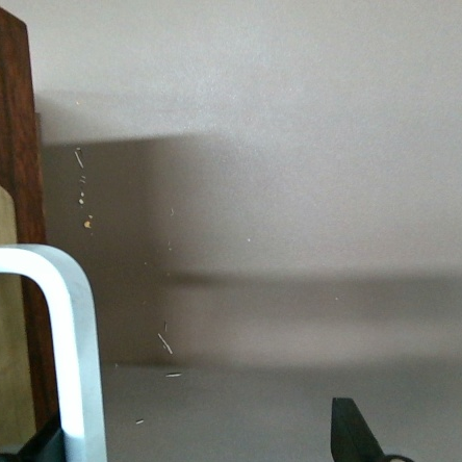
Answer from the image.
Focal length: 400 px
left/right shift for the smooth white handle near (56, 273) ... left 0.043 m
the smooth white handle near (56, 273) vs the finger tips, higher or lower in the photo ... higher
